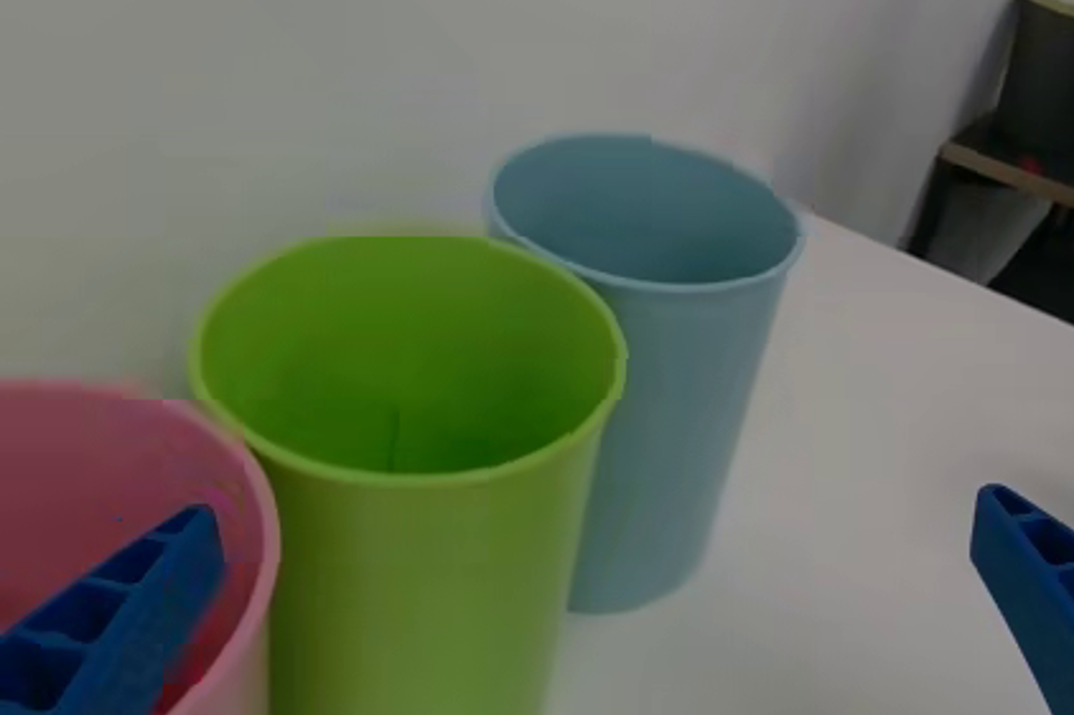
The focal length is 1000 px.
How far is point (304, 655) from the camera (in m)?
0.37
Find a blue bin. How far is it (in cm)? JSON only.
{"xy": [688, 398], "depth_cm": 48.3}
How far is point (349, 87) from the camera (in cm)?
54.1
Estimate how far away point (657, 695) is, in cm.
52.0
